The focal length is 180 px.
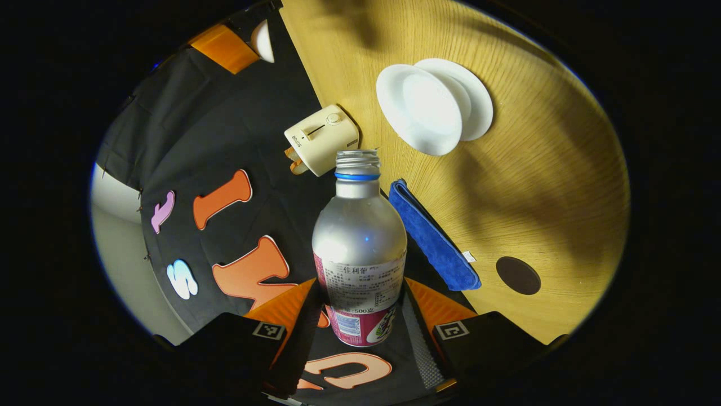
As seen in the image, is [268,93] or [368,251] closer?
[368,251]

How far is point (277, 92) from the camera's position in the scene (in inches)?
20.67

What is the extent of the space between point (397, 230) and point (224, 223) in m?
0.55

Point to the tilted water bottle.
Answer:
[359, 248]

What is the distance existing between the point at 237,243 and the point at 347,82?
53.6cm

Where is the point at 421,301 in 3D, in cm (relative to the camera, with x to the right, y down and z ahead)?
(3.9, 7.0, 9.5)

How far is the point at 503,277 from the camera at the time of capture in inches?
6.90

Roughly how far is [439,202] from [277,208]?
0.39 m

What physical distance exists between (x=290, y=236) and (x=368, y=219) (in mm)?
387

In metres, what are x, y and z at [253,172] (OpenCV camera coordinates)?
(-0.318, -0.113, 0.462)

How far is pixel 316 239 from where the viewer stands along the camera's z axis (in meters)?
0.10

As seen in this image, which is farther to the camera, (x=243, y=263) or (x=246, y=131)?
(x=246, y=131)

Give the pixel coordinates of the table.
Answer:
(541, 169)

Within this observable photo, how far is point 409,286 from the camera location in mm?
117

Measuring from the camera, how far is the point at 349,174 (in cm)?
9.4

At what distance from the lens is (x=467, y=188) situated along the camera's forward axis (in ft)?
0.60

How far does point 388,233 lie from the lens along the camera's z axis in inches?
3.68

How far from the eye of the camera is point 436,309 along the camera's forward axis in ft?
0.28

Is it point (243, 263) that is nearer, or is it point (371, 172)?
point (371, 172)
